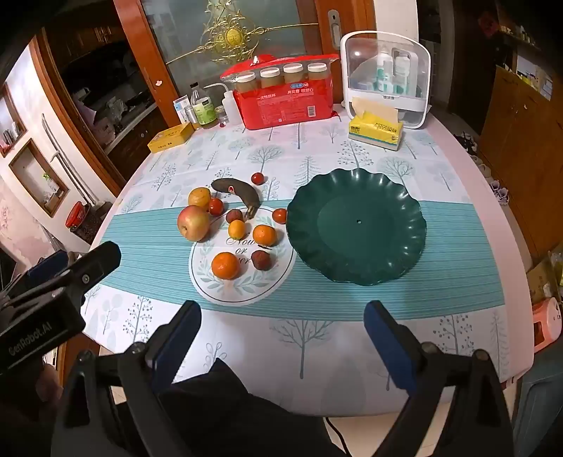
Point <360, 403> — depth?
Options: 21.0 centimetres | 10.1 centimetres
21.0 centimetres
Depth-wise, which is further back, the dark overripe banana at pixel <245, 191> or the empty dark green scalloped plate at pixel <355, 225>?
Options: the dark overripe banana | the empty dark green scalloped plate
the dark overripe banana
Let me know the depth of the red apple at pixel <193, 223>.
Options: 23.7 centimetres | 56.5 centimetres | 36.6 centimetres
36.6 centimetres
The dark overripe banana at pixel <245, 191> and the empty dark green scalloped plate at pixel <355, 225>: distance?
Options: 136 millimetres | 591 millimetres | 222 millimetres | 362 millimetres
222 millimetres
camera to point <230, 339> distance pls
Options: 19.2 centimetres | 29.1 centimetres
29.1 centimetres
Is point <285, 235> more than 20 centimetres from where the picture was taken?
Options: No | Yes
Yes
